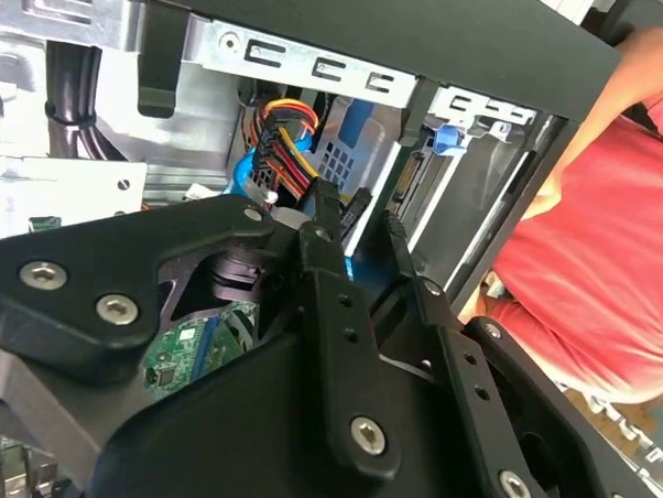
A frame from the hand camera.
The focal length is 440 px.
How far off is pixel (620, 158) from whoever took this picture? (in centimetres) 69.0 centimetres, roughly.
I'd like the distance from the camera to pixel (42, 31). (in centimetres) About 8.6 centimetres from the camera.
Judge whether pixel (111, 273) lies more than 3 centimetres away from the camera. yes
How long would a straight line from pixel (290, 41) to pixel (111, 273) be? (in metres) Best guess: 0.078 metres.
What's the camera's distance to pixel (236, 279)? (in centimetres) It's 10.7 centimetres away.
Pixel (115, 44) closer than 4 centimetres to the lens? no
